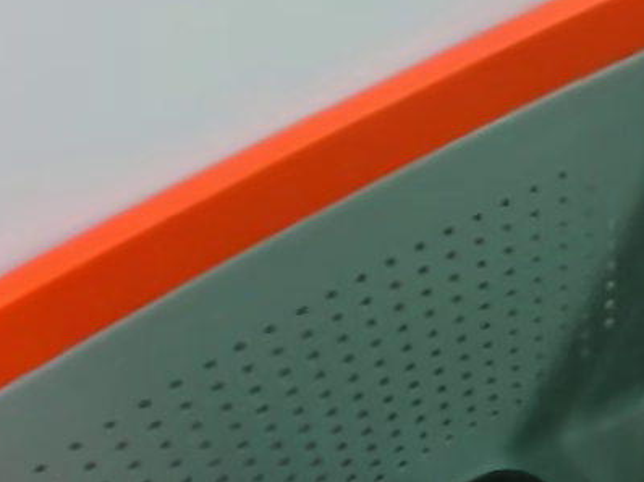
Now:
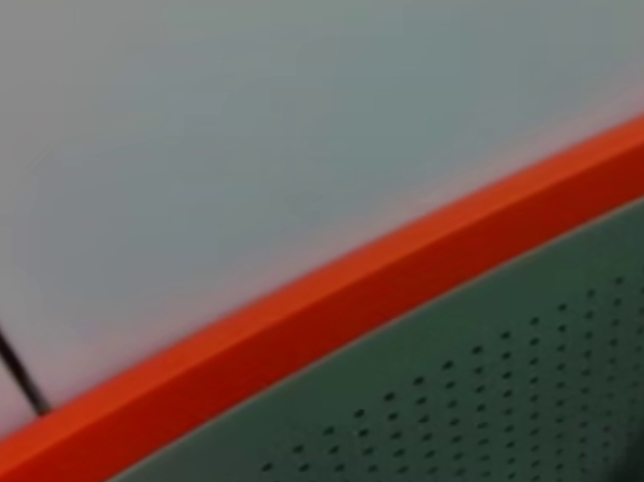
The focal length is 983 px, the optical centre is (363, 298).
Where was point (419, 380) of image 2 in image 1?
[303, 311]
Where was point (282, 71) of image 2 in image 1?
out of view
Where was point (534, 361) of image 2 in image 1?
[427, 292]
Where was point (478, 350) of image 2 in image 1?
[363, 278]
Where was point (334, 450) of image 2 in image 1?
[218, 387]
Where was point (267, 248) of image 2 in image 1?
[120, 166]
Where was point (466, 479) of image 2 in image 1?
[370, 421]
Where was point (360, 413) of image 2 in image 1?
[241, 346]
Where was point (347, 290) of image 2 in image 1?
[206, 208]
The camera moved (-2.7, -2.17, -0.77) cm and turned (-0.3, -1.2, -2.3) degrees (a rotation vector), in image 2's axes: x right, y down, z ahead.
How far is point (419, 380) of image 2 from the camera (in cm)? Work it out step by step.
In image 1: (303, 311)
Lens distortion: small
Corrected for the turn = (303, 311) rotated by (0.3, 1.2, 2.3) degrees = (323, 304)
Parallax in x = 323 - 419 = -96 px
Pixels from centre = 323 - 363 = -40 px
Depth = (focal length * move right - pixels from centre * move ahead) / parallax = (983 * (-2.7) - (-40) * (-0.77)) / (-96) = (-2654.1 - 30.8) / (-96) = -2684.9 / (-96) = 28.0 cm
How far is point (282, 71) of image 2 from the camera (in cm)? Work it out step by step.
In image 1: out of view, so can't triangulate
Estimated depth ~ 21.0 cm
